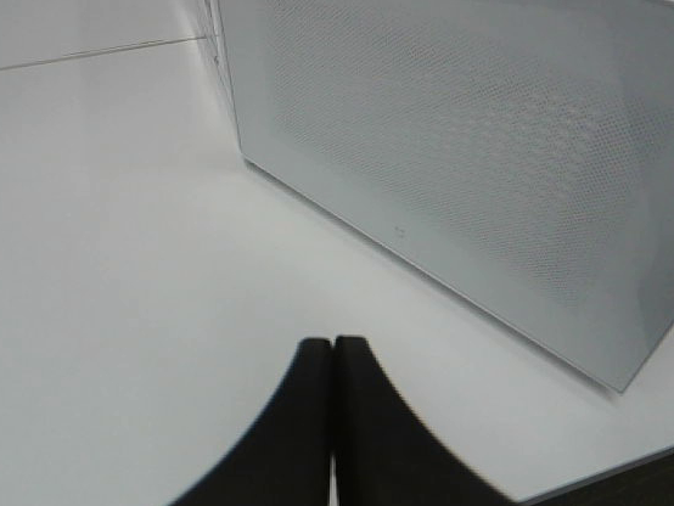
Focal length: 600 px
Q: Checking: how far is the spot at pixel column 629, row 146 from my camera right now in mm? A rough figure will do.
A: 282
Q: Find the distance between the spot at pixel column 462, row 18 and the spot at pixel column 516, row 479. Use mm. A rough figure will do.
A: 264
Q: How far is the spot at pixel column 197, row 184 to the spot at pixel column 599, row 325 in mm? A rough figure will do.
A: 342
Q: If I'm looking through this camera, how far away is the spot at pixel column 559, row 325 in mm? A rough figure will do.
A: 387
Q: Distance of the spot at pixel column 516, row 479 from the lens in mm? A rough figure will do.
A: 364
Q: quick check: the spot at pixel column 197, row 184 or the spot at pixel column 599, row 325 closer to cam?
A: spot at pixel column 599, row 325
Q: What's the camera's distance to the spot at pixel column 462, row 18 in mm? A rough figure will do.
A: 307
